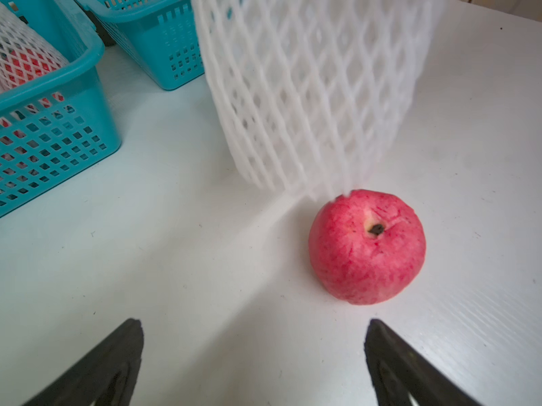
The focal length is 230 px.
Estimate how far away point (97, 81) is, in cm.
20.3
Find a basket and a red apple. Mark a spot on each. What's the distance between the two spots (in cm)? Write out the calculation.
Basket: pixel (21, 141), depth ~ 19.5 cm
Red apple: pixel (366, 234), depth ~ 14.2 cm
Gap across the image ~ 27.9 cm
Depth gap = 19.5 - 14.2 = 5.3 cm
Total distance = sqrt(gap across the image**2 + depth gap**2) = sqrt(27.9**2 + 5.3**2) = 28.4 cm
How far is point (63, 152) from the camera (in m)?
0.227
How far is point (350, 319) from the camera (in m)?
0.174
